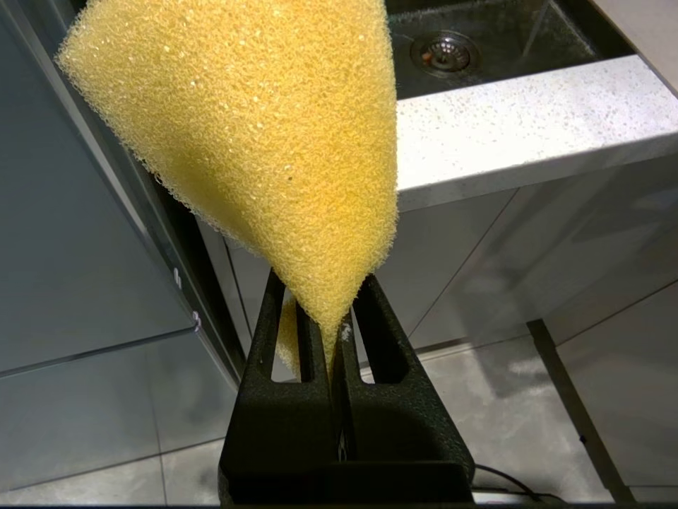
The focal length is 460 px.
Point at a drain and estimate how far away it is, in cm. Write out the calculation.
Position in the image: (444, 50)
Opposite edges: (413, 61), (475, 46)
Size in pixels = √((475 − 413)² + (61 − 46)²) = 64 px
True size ≈ 11.2 cm
Depth = focal length × true size / size in pixels = 460 × 11.2 / 64 = 80.5 cm
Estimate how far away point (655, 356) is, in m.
0.780
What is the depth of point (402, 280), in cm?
61.4
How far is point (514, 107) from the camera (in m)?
0.431
